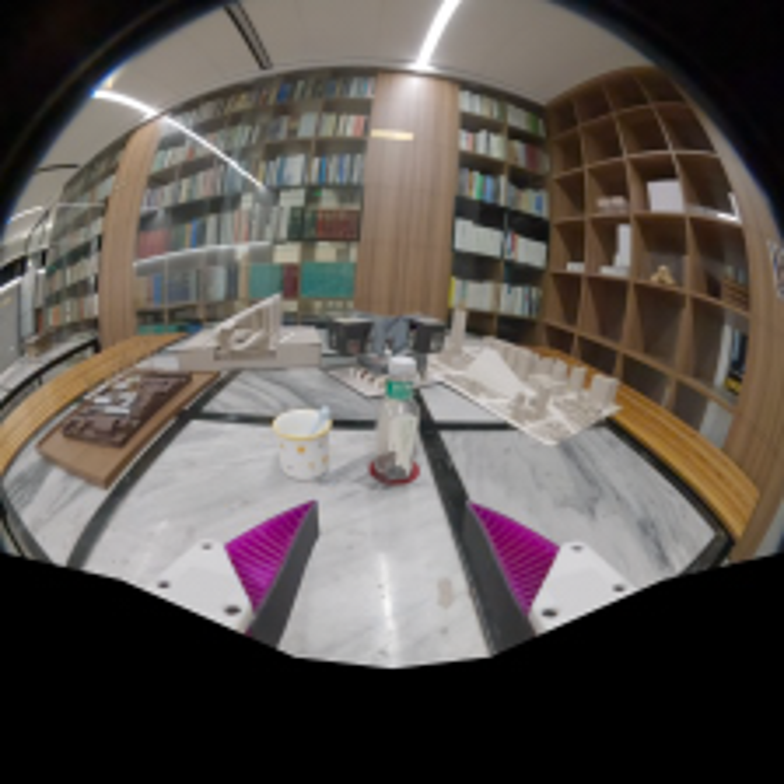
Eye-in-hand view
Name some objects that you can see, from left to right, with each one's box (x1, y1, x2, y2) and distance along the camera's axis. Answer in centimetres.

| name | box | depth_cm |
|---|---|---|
| white architectural model | [172, 294, 322, 371] | 99.3 |
| white cup | [273, 410, 332, 480] | 46.3 |
| clear plastic bottle | [374, 357, 420, 483] | 45.8 |
| white architectural model | [430, 336, 620, 444] | 76.7 |

